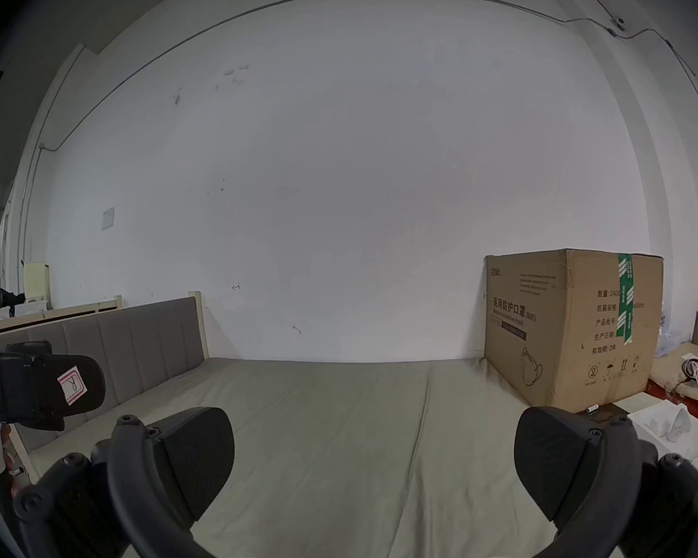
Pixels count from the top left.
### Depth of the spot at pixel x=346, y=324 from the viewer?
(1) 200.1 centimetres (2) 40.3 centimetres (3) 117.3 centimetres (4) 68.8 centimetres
(3) 117.3 centimetres

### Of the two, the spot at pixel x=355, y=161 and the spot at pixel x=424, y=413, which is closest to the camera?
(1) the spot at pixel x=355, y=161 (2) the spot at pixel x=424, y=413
(2) the spot at pixel x=424, y=413

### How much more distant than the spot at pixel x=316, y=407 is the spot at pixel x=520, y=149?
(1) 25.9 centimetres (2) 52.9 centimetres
(1) 25.9 centimetres

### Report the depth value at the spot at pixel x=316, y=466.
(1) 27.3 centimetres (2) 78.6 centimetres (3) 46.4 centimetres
(3) 46.4 centimetres

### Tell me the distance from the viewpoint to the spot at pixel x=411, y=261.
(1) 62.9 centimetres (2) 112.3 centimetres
(2) 112.3 centimetres

